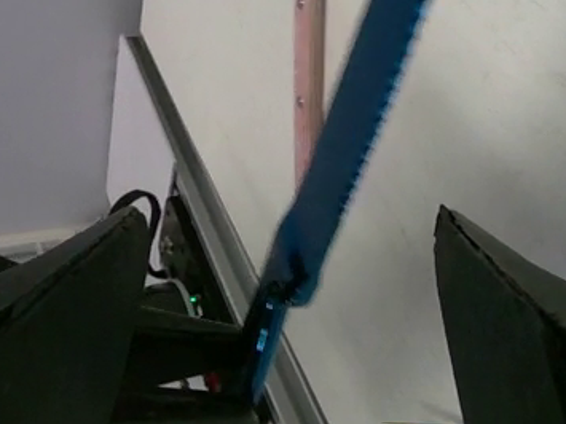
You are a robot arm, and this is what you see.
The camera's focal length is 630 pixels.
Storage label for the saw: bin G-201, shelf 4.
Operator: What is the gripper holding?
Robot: Nothing clearly; its jaws look open
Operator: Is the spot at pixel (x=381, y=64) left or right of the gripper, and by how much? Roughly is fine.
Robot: Right 18 millimetres.
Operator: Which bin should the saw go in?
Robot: The saw should go in bin G-201.
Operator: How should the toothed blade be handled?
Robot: Keep fingers and cables away from its toothed edge.
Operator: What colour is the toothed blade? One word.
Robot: Blue
